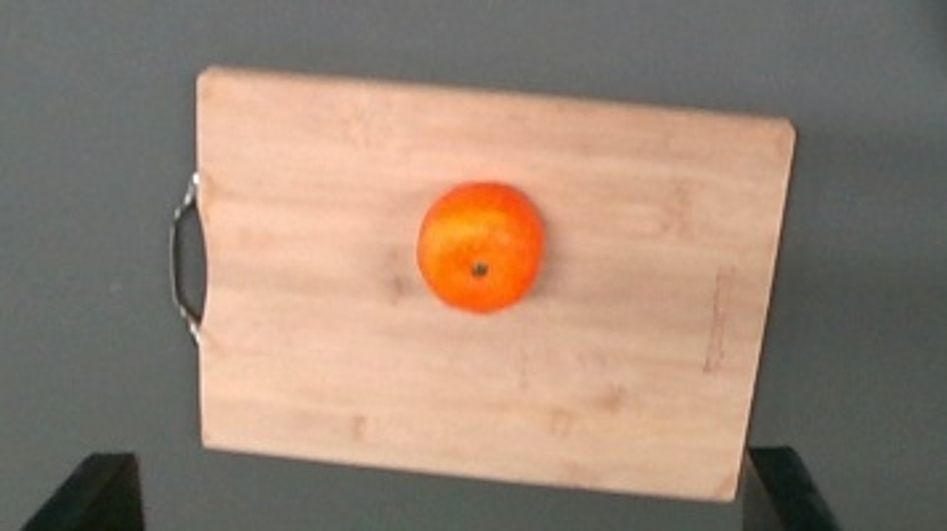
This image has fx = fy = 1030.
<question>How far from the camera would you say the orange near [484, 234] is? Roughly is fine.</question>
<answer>53 cm</answer>
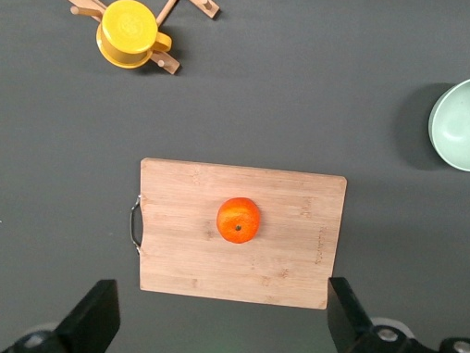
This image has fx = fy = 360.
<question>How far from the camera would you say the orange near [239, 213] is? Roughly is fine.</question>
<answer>53 cm</answer>
